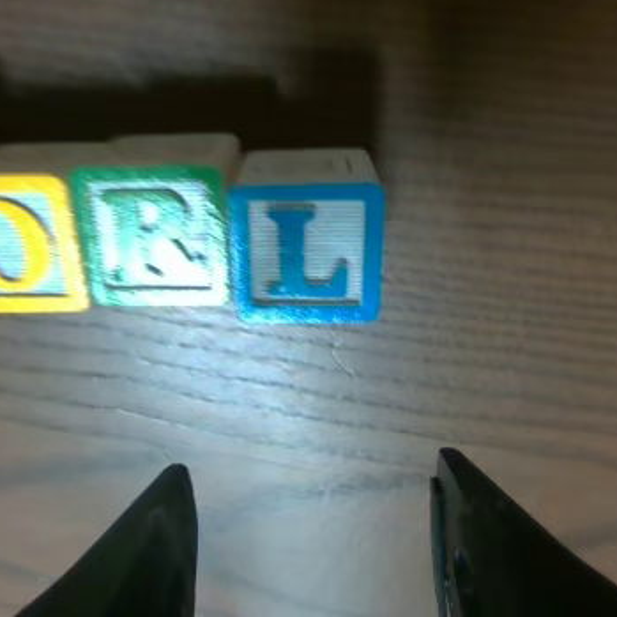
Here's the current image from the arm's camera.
Turning the picture a quarter turn counterclockwise, is the blue-edged block at column 306, row 195 then below or above the cube at column 149, row 200?
Answer:
Above
In a mirror-image copy of this photo, is the blue-edged block at column 306, row 195 to the left or right of the cube at column 149, row 200?
Answer:
Left
